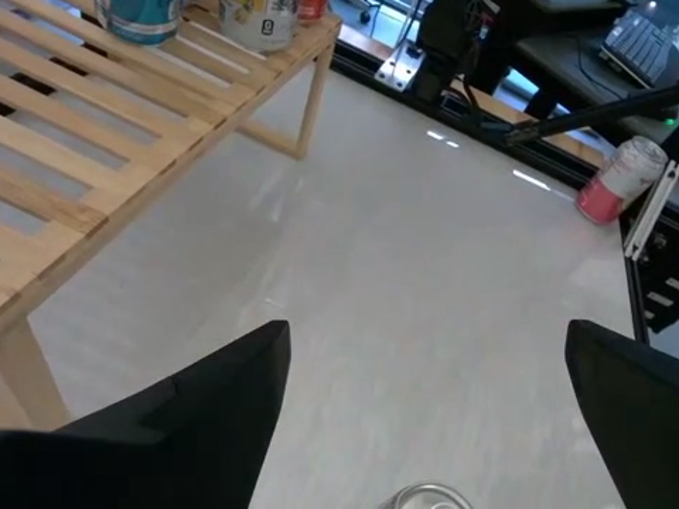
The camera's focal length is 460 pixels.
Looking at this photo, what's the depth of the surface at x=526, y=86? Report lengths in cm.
94.5 cm
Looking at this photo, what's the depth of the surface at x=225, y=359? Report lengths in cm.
8.5 cm
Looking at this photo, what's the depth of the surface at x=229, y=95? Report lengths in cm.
31.2 cm
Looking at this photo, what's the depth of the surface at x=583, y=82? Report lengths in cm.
85.0 cm
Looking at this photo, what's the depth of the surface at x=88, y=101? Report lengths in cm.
27.3 cm
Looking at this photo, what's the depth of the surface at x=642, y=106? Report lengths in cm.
59.8 cm
